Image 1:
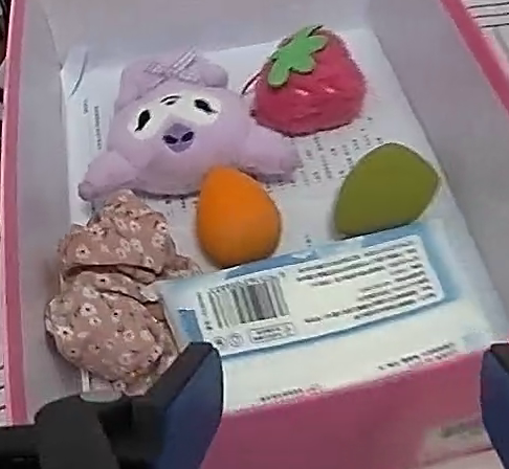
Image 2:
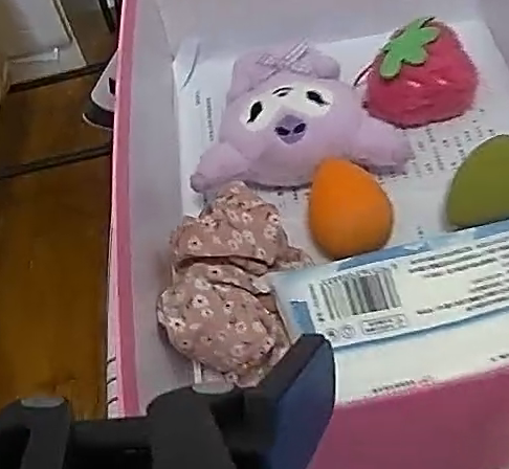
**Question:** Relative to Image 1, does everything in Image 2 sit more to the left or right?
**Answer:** Right

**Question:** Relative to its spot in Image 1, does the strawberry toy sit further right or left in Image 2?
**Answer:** Right

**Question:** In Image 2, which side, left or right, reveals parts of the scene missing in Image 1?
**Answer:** Left

